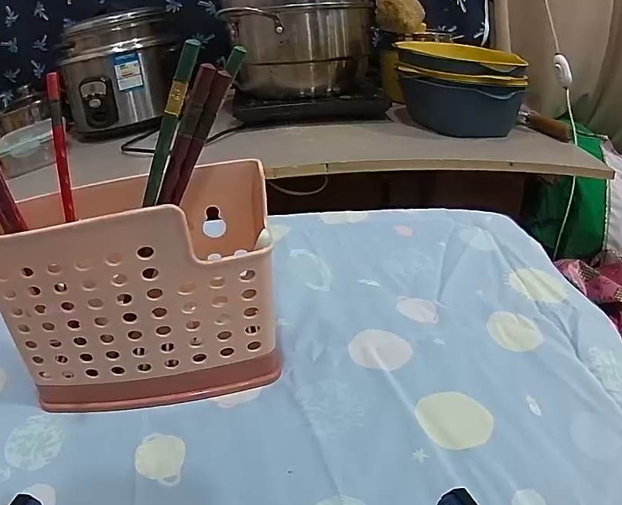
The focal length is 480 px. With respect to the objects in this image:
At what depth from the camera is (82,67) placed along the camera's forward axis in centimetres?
81.4

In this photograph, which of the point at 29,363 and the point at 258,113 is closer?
the point at 29,363

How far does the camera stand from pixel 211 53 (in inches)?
44.48

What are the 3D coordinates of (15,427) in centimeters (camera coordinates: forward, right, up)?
(28.4, -21.5, -11.9)

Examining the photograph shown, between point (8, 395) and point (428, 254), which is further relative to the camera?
point (428, 254)

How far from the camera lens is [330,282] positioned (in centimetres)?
43.6

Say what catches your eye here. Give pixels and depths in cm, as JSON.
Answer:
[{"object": "rice cooker", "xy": [117, 70], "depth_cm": 82.4}, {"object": "green chopsticks", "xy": [165, 138], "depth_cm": 22.8}]

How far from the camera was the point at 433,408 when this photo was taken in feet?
0.99

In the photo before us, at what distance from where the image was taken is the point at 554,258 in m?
0.88

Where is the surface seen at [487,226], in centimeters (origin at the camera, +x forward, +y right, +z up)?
(53.9, 20.7, 3.7)

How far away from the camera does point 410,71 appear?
2.483 ft

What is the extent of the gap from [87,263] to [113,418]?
0.12 meters

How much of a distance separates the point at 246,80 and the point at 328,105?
6.32 inches

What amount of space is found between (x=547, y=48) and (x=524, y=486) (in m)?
1.08

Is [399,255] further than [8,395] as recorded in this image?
Yes

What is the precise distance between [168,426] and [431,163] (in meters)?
0.53

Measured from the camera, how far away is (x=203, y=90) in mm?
224

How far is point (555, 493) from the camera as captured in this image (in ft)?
0.78
